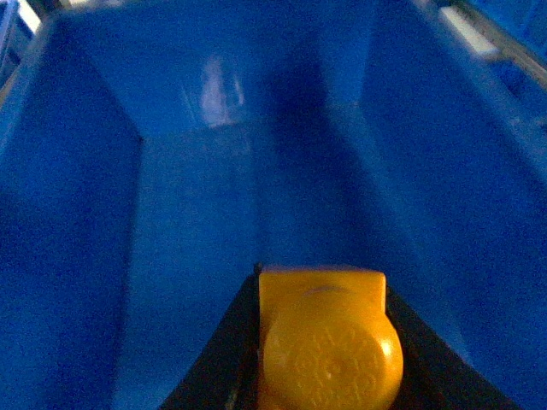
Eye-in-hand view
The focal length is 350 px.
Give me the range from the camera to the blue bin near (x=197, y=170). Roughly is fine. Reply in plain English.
The depth is 42 cm.

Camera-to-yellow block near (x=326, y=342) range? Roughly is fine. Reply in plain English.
It's about 6 cm away.

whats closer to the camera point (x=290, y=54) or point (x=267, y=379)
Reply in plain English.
Should be point (x=267, y=379).

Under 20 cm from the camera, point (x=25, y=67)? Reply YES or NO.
NO

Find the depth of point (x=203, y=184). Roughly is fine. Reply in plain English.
41 cm.

